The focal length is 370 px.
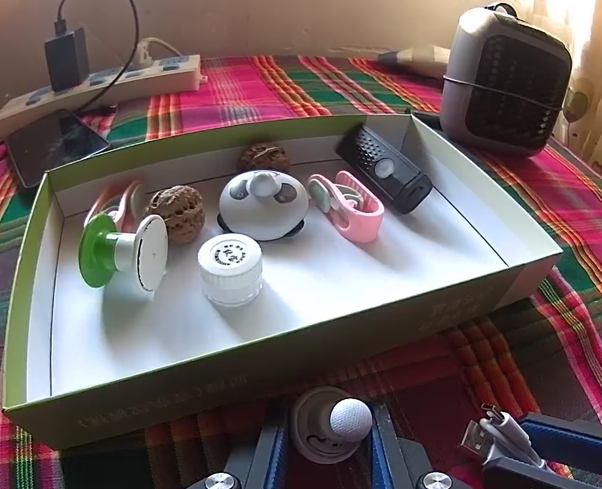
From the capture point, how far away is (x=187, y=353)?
135 millimetres

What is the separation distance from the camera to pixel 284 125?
0.22 meters

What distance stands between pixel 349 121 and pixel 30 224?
194mm

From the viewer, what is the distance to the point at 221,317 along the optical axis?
14.9 centimetres

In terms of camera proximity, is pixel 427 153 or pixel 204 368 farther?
pixel 427 153

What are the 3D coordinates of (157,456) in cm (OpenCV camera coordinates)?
(-5.2, 7.0, 10.5)

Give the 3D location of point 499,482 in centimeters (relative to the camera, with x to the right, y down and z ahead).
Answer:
(6.6, 7.6, 9.0)

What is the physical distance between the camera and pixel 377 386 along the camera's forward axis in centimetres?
13.2

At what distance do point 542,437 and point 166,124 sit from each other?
32.6 cm

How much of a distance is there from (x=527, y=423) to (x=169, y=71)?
0.41m

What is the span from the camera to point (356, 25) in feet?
1.67

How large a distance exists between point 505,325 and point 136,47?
40.2 cm

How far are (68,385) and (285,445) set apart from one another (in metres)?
0.09

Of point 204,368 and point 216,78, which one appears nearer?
point 204,368

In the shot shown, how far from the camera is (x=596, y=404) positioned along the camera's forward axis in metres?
0.13

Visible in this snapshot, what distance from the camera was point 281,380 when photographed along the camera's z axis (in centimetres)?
12.4

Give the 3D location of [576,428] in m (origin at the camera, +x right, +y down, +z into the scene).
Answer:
(0.099, 0.061, 0.092)

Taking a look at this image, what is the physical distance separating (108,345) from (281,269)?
0.09 meters

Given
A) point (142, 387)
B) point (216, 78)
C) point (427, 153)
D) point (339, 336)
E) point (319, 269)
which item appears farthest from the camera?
point (216, 78)

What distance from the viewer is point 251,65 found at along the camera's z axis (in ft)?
1.46

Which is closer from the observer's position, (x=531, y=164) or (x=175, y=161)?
(x=175, y=161)

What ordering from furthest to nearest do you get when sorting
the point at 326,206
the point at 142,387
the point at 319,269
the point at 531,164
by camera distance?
the point at 531,164, the point at 326,206, the point at 319,269, the point at 142,387

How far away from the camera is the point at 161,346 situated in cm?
13.7
